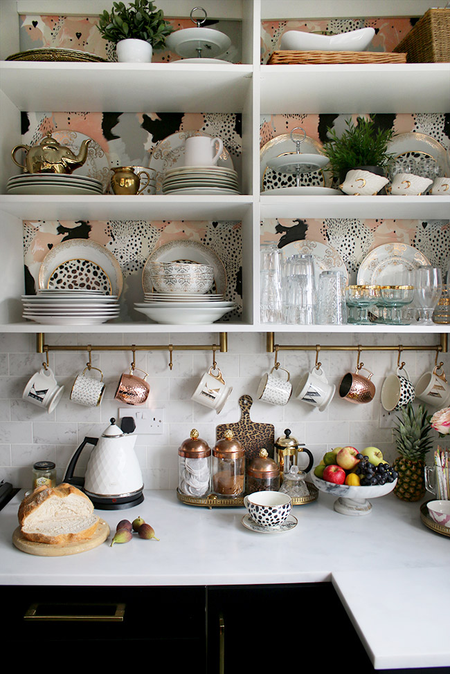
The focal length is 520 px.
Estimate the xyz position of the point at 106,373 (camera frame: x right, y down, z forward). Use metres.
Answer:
(-0.42, 0.13, 1.84)

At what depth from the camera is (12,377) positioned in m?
1.83

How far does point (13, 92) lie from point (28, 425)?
1.10 meters

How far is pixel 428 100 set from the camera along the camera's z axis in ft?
5.56

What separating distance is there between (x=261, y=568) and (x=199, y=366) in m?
0.74

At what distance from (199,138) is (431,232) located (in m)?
0.88

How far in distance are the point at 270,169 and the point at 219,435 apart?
95 centimetres

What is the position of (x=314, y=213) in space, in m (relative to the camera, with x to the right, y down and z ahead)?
(0.30, -0.41, 1.73)

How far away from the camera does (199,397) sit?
1.75 m

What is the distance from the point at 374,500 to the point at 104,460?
90 centimetres

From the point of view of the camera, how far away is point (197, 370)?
6.04ft

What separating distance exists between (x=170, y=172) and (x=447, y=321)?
0.98 metres

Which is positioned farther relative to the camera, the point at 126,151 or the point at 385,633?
the point at 126,151

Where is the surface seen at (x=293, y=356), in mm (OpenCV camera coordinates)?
(243, 69, 1854)

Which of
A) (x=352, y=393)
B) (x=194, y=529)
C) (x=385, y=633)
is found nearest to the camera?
(x=385, y=633)

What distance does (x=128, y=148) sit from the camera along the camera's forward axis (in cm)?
182

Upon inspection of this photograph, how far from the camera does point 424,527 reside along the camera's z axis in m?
1.55

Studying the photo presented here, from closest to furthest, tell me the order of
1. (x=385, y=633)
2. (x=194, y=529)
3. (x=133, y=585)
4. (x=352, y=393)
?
(x=385, y=633) < (x=133, y=585) < (x=194, y=529) < (x=352, y=393)

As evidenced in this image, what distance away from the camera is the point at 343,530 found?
5.02ft

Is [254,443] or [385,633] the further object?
[254,443]

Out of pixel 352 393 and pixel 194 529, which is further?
pixel 352 393

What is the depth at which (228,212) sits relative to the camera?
1657 mm

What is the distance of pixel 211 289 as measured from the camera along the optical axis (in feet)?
6.02
